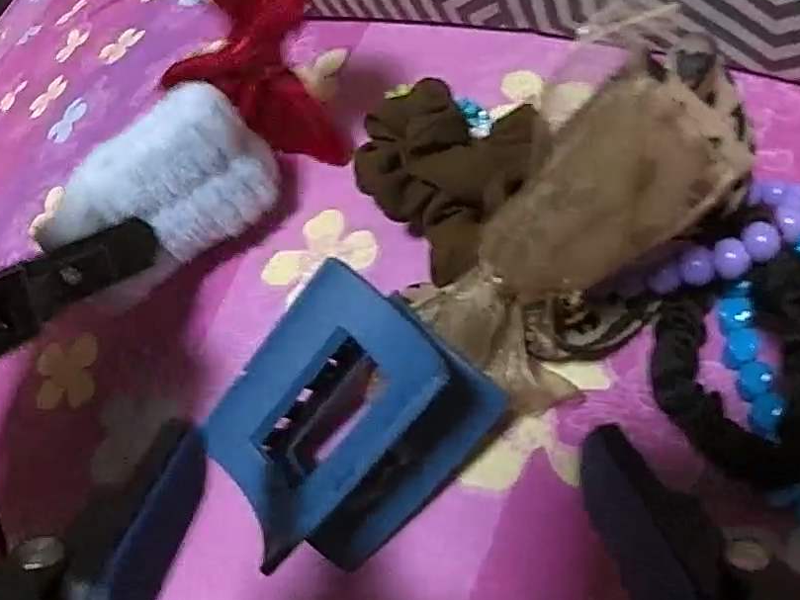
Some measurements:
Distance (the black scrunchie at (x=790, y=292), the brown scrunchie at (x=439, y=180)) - 95 mm
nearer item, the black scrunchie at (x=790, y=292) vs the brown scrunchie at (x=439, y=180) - the black scrunchie
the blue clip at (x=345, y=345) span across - 56 mm
